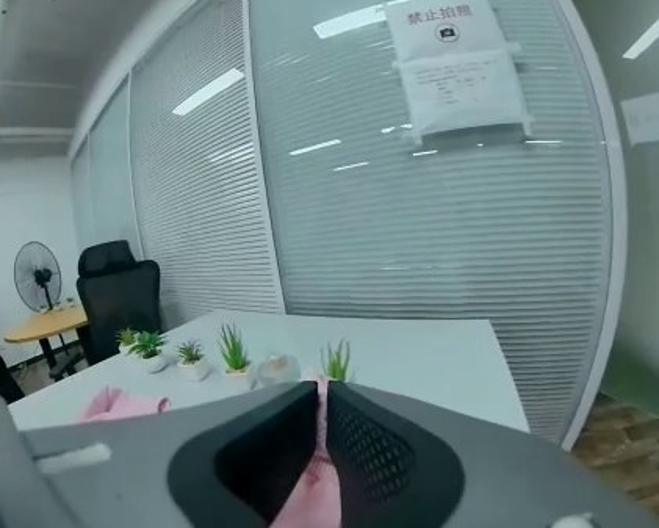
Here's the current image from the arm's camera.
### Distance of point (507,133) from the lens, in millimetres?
~497mm

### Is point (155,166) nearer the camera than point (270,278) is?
no

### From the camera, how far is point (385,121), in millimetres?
~621mm

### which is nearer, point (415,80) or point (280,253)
point (415,80)

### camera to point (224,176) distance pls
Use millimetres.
~896mm

